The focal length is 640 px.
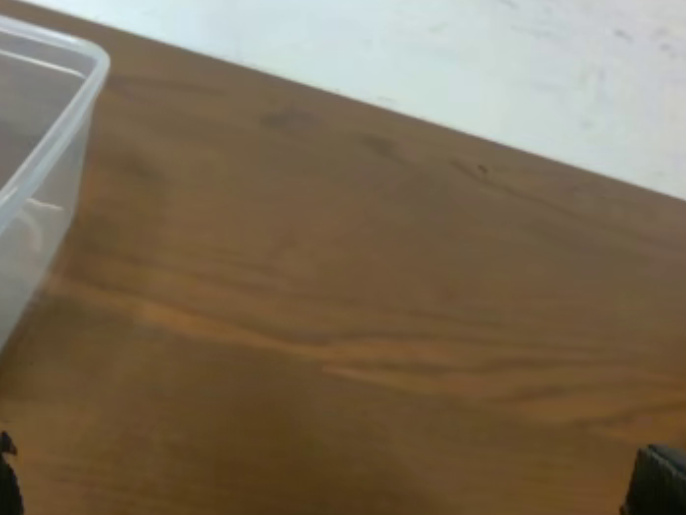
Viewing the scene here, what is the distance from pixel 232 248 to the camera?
1.254ft

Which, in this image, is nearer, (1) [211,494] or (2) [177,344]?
(1) [211,494]

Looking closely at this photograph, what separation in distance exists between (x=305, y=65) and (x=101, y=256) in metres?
0.31

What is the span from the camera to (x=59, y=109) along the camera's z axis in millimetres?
319

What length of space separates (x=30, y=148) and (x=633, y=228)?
49.5 centimetres

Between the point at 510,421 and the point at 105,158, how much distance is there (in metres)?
0.30

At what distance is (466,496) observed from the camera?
29.8 cm

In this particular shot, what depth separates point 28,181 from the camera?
222 millimetres

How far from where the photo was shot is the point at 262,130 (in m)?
0.51

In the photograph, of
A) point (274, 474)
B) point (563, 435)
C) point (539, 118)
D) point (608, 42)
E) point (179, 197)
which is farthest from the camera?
point (539, 118)

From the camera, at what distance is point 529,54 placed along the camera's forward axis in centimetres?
58.2

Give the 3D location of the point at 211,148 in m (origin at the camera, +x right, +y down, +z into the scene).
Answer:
(-0.096, -0.079, 0.462)

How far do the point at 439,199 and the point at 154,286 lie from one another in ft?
0.83

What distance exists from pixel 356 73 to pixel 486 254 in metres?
0.23

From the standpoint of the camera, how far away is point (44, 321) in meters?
0.30

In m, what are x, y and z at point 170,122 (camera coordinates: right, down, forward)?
(-0.130, -0.101, 0.473)

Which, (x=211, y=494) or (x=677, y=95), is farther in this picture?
(x=677, y=95)

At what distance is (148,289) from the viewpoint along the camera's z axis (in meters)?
0.33

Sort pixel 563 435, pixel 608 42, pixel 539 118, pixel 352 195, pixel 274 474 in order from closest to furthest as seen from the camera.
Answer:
pixel 274 474, pixel 563 435, pixel 352 195, pixel 608 42, pixel 539 118

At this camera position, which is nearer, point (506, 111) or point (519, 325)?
point (519, 325)

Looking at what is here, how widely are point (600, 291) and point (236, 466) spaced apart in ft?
1.05

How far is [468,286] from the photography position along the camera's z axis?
1.412 feet

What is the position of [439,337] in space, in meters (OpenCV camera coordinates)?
(0.057, 0.047, 0.380)
